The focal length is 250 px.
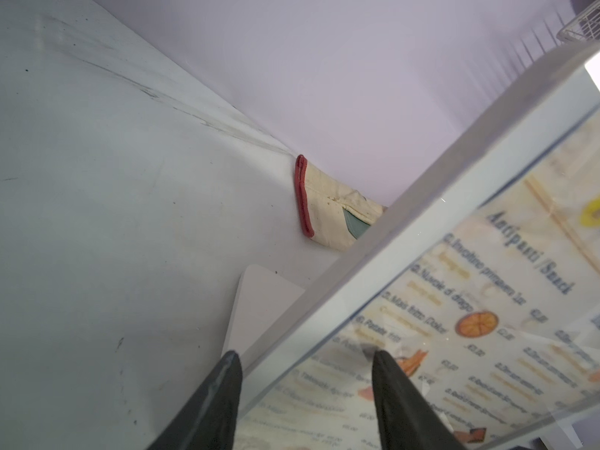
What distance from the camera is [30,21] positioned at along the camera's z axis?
229mm

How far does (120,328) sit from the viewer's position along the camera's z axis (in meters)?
0.154

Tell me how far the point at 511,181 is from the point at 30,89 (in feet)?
0.988

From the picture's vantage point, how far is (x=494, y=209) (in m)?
0.065

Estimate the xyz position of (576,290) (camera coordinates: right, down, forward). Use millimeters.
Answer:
(92, 20, 80)

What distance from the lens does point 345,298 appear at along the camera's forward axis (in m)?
0.078

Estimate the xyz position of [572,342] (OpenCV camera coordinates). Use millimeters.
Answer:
(107, 43, 94)

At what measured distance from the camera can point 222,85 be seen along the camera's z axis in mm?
378

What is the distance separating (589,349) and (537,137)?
0.327 ft

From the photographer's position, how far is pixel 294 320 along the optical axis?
86mm

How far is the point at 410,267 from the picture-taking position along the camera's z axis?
0.074 metres

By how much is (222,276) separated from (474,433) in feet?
0.617

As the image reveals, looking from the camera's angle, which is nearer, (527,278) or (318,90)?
(527,278)

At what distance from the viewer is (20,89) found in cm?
19.2

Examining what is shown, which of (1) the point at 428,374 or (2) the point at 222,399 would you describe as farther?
(1) the point at 428,374

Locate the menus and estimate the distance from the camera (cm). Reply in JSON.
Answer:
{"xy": [522, 303], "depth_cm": 8.3}

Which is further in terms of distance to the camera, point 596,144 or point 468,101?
point 468,101

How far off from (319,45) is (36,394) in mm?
399
